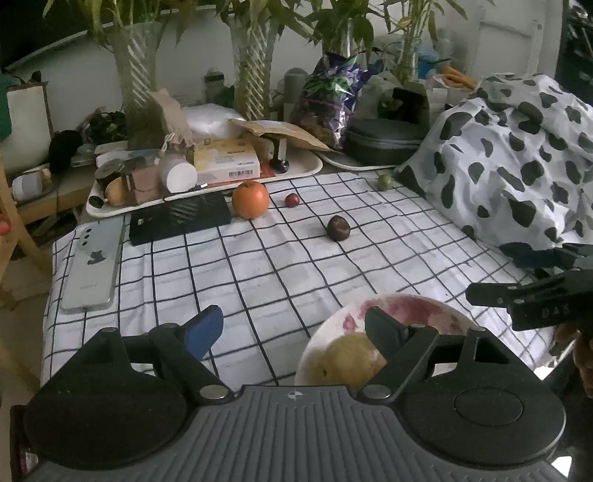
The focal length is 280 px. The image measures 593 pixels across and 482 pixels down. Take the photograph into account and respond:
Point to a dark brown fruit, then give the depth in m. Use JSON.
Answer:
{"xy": [338, 227], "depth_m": 0.349}

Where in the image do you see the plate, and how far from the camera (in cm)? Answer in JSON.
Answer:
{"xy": [426, 312], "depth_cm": 25.0}

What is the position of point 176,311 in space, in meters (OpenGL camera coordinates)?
(-0.120, -0.066, -0.258)

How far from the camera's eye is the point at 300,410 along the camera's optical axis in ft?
0.177

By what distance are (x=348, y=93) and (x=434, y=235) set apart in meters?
0.320

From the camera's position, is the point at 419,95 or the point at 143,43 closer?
the point at 143,43

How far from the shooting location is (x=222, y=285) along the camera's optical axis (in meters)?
0.289

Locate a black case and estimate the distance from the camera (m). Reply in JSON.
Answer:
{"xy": [178, 219], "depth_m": 0.353}

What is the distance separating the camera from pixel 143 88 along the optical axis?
397 mm

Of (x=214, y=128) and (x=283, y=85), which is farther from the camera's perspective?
(x=283, y=85)

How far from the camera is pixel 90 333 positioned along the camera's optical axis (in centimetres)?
22.0

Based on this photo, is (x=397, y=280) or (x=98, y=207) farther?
(x=98, y=207)

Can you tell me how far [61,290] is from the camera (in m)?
0.250

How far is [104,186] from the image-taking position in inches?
14.98

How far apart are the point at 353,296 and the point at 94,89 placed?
1052 mm

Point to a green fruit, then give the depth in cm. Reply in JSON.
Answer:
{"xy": [384, 182], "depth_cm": 45.2}

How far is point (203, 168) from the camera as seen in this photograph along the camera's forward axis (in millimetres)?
415

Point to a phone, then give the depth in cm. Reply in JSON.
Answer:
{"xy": [95, 263], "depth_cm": 28.0}

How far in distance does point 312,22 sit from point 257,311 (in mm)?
688

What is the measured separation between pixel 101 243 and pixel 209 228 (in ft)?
0.513

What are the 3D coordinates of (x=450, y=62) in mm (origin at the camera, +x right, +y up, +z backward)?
(727, 858, -919)

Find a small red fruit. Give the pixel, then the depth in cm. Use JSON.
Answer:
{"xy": [291, 199], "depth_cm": 40.0}

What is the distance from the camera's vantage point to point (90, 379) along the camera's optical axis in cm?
5.4
